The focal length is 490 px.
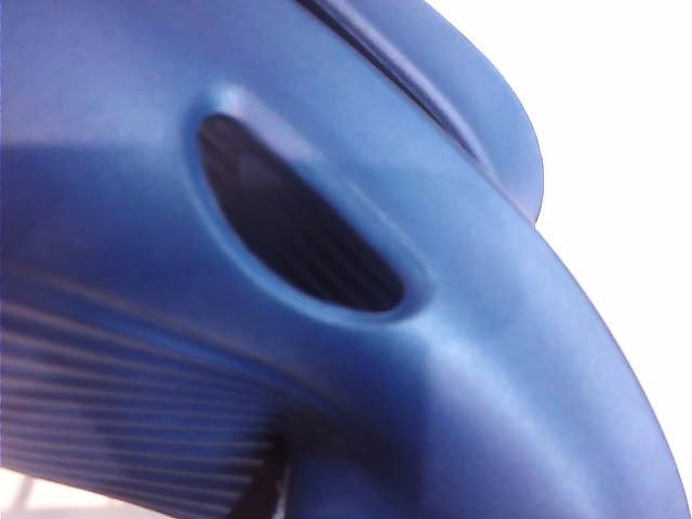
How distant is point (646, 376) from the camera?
0.600ft

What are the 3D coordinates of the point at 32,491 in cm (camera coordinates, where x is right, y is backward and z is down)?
(-9.7, -14.8, 7.1)

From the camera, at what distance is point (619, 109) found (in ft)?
0.718

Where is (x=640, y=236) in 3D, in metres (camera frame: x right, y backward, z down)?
(0.117, -0.201, -0.009)

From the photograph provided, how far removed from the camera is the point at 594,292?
0.191 metres

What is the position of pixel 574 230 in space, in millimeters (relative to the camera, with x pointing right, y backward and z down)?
(89, -198, -11)

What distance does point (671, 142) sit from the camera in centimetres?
21.7

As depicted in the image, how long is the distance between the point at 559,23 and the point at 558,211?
9.7cm

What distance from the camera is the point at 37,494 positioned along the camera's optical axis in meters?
0.148

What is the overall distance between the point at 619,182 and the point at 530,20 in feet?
0.285

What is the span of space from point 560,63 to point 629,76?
0.108ft

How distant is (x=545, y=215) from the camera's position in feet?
0.652

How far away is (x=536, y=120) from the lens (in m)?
0.212

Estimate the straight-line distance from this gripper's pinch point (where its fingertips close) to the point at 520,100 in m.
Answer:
0.177

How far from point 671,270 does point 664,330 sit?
1.00 inches

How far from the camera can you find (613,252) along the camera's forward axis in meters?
0.197

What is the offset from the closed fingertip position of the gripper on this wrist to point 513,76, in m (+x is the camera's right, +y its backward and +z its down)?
(0.080, -0.121, -0.117)

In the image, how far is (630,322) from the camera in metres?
0.189

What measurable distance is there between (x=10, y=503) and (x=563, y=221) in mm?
215
